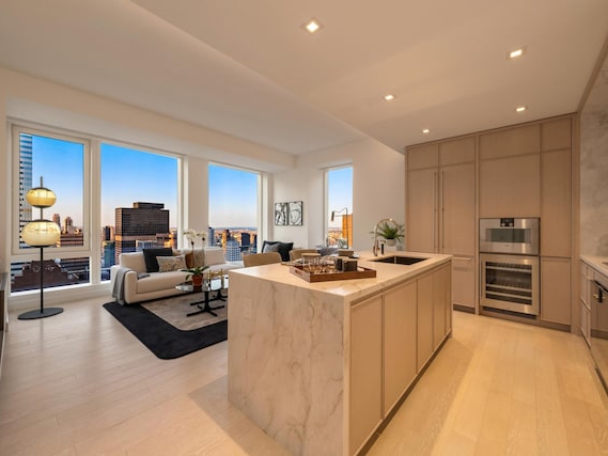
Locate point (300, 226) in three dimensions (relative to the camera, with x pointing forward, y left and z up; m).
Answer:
(6.95, 0.10, 0.03)

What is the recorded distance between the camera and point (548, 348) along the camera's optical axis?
9.70 ft

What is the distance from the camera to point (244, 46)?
6.70 feet

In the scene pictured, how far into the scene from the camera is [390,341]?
68.6 inches

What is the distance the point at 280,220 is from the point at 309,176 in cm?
144

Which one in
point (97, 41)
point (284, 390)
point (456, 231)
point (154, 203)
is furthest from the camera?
point (154, 203)

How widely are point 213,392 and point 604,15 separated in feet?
12.0

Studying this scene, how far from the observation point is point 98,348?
8.95 ft

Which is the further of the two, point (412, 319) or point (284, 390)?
point (412, 319)

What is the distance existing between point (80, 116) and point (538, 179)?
6032mm

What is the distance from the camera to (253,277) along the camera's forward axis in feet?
5.83

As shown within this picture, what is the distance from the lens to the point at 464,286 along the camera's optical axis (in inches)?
158

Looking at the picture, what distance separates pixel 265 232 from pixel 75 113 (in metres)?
4.85

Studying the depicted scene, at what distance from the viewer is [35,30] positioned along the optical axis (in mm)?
2492

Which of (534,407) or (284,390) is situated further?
(534,407)

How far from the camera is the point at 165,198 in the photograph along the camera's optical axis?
571 cm

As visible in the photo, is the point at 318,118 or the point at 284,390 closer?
the point at 284,390

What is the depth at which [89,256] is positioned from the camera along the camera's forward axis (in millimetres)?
4619

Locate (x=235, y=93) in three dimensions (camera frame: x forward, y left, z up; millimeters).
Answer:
(3694, 937, 1828)

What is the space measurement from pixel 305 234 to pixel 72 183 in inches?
184

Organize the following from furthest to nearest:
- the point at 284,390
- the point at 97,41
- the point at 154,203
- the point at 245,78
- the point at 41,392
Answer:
the point at 154,203, the point at 245,78, the point at 97,41, the point at 41,392, the point at 284,390

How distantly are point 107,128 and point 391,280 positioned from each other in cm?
473

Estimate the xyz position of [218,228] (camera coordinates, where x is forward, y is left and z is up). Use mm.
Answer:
(6622, 2100, 3)
